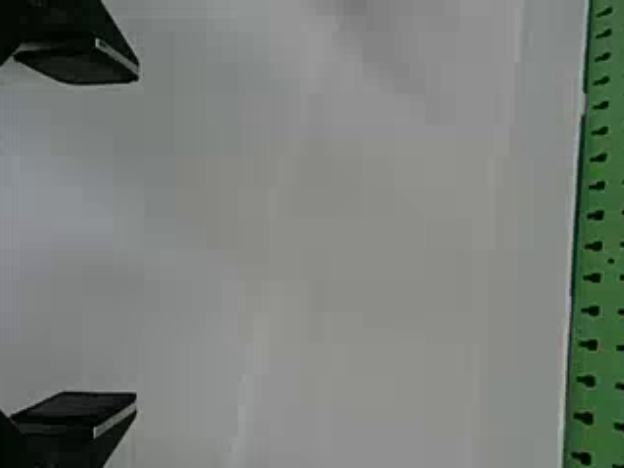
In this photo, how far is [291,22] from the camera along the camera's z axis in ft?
1.259

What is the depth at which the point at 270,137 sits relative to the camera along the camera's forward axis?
14.11 inches

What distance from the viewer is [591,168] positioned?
657mm

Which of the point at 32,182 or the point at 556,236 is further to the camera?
the point at 556,236

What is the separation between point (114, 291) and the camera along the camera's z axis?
0.282m

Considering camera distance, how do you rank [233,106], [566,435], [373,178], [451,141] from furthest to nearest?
1. [566,435]
2. [451,141]
3. [373,178]
4. [233,106]

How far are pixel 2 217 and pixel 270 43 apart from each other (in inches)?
9.47

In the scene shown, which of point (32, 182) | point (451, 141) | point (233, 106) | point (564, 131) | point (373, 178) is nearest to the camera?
point (32, 182)

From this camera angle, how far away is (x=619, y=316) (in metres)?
0.554

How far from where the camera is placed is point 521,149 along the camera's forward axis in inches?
22.76

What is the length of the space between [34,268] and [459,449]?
1.441 feet

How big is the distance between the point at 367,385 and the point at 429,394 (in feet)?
0.294

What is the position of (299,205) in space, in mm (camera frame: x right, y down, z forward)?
(-10, -24, 366)

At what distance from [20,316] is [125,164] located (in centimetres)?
11.1

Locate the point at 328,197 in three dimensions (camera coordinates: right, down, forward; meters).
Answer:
(0.016, -0.033, 0.385)

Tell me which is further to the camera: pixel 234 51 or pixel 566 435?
pixel 566 435

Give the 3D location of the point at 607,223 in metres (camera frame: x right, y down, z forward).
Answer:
(0.450, -0.017, 0.608)

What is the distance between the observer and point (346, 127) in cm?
40.6

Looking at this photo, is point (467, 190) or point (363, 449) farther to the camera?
point (467, 190)

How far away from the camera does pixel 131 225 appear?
29.1 centimetres

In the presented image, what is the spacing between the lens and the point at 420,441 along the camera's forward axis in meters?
0.421

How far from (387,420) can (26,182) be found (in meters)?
0.350

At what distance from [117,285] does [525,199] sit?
0.521 meters
